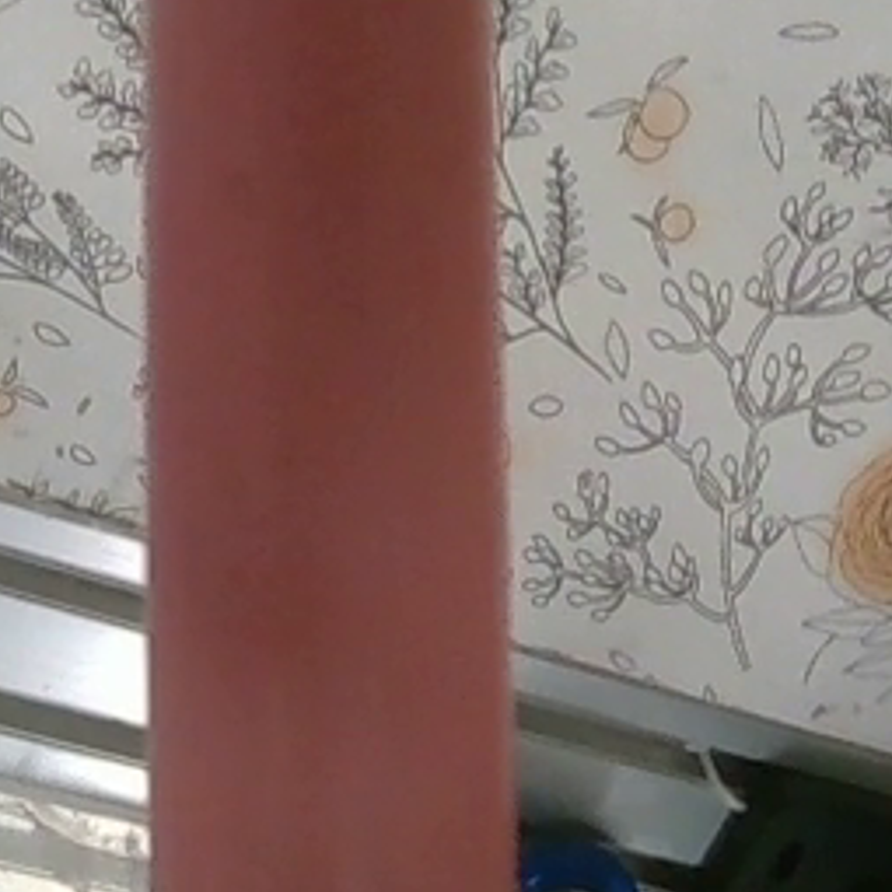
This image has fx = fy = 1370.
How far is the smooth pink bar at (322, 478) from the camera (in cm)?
5.4
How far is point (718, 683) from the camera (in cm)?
29.5
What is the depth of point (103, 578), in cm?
26.6
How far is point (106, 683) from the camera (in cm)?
27.2
